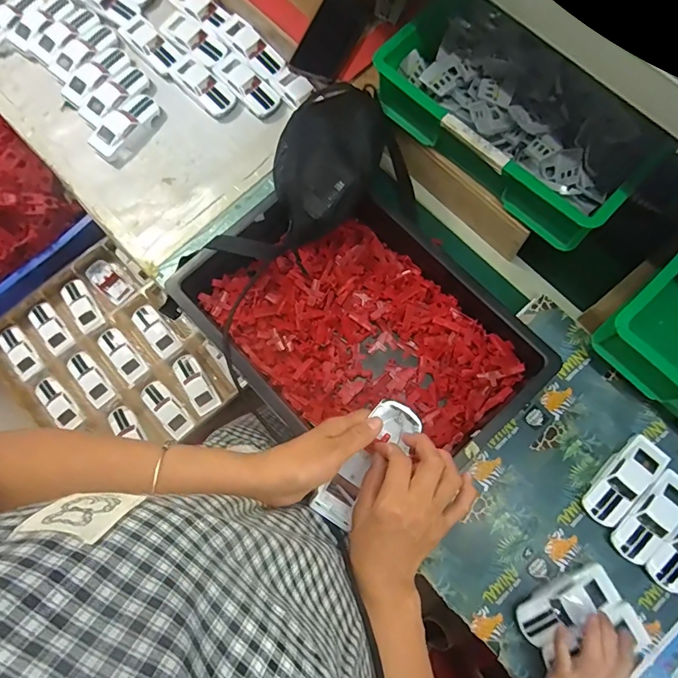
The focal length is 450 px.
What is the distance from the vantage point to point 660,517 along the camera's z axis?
569 mm

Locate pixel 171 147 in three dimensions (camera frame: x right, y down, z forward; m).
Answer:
(-0.283, -0.322, 0.794)

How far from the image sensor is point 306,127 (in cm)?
63.9

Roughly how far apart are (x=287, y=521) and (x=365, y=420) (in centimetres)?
11.2

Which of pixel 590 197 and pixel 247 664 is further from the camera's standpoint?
pixel 590 197

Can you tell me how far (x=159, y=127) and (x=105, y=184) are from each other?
0.442 ft

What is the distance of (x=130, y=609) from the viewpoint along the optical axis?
18.1cm

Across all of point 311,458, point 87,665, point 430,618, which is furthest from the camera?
point 430,618

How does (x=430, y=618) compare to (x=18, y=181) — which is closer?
(x=18, y=181)

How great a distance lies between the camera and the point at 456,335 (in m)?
0.64

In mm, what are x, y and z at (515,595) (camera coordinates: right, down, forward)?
(237, 344, 583)

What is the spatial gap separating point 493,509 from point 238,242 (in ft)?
1.69

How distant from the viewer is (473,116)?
1.869 ft

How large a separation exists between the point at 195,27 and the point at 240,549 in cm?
88.5

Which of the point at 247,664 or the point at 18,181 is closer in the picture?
the point at 247,664

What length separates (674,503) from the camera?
1.883 ft

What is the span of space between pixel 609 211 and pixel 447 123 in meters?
0.22

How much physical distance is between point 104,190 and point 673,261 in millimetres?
848

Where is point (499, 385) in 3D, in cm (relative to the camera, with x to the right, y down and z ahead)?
(22.1, 6.5, 61.3)

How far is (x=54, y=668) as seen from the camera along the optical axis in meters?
0.15

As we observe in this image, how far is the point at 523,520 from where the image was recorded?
0.60m

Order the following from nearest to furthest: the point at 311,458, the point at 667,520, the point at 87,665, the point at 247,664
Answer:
the point at 87,665
the point at 247,664
the point at 311,458
the point at 667,520

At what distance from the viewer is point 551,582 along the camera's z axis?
57.4 cm
